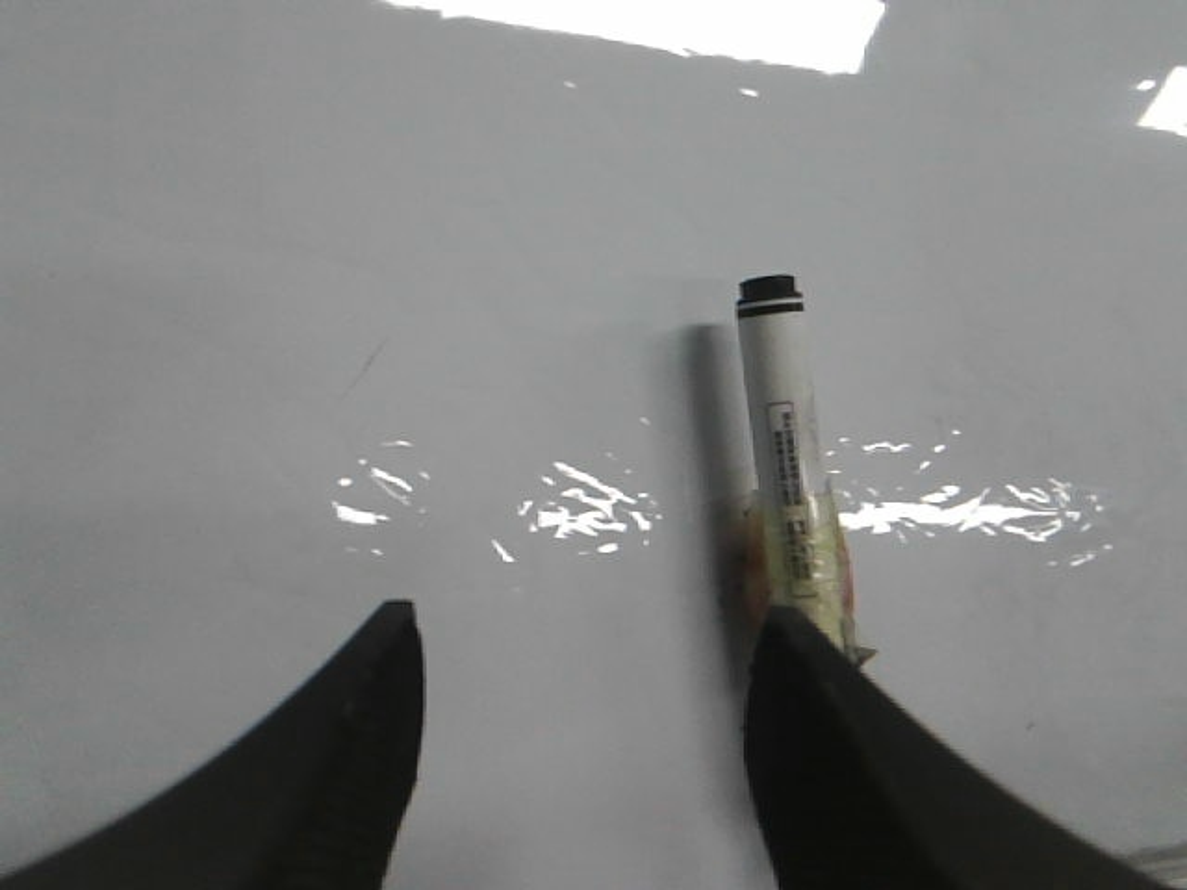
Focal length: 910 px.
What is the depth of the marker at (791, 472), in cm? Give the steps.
Physical size ≈ 1.5 cm
Edge pixels: (755, 477), (822, 469)
Apparent size = √((822 - 755)² + (477 - 469)²) = 67 px
Distance from the camera = focal length · physical size / apparent size = 910 · 1.5 / 67 = 20.4 cm
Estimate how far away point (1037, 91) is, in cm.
27.6
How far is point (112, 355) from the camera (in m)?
0.193
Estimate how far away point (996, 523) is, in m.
0.265
